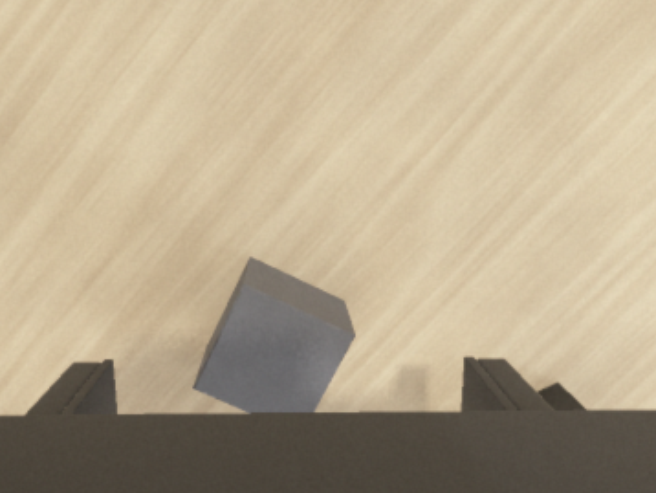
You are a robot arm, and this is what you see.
What's the distance to the point at x=506, y=65 from the camera position?
[A] 9.6 inches [B] 6.4 inches
Answer:
B
If you measured straight from the point at x=515, y=292 to the block at x=275, y=343 with a ruler, what would you get?
[A] 2.9 inches [B] 6.1 inches
Answer:
A
Check: the point at x=567, y=182 nearer than 4 inches to camera?
[A] Yes [B] No
Answer:
B
Please estimate how far the point at x=481, y=118 lies from the point at x=567, y=182.
[A] 0.3 inches [B] 2.3 inches [C] 0.6 inches [D] 1.2 inches
Answer:
D
